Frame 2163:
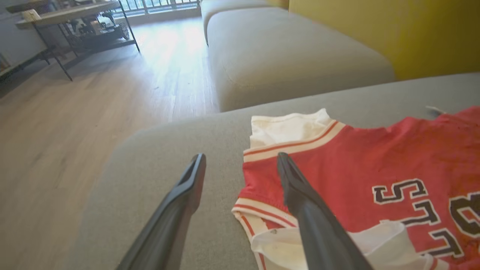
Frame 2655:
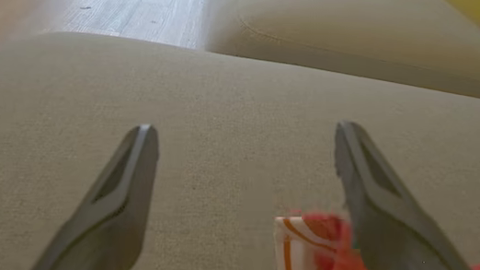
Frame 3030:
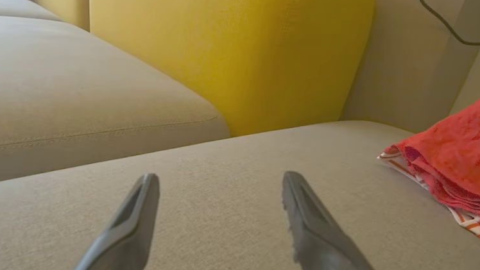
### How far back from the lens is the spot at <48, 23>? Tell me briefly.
About 111.4 cm.

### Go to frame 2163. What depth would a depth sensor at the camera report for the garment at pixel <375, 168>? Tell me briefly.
Depth: 22.2 cm.

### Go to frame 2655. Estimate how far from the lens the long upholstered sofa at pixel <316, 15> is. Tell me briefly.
72.4 cm.

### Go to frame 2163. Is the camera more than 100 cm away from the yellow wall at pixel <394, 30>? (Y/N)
N

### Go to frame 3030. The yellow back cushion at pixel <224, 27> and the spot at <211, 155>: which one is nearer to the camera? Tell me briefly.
The spot at <211, 155> is nearer the lens.

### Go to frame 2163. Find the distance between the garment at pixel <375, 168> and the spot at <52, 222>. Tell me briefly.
I get 93.8 cm.

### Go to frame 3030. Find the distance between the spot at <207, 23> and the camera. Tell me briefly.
72.9 cm.

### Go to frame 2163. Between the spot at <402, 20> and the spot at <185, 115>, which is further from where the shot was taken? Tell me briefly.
The spot at <185, 115> is further away.

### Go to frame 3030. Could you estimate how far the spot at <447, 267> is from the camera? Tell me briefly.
The camera is 24.0 cm from the spot at <447, 267>.

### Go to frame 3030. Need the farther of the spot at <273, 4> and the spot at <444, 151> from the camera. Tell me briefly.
The spot at <273, 4>, it's more distant.

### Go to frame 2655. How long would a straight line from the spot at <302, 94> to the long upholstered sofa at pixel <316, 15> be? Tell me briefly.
Looks like 33.3 cm.

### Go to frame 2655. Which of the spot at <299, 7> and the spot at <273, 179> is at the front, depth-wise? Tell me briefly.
The spot at <273, 179>, it seems.

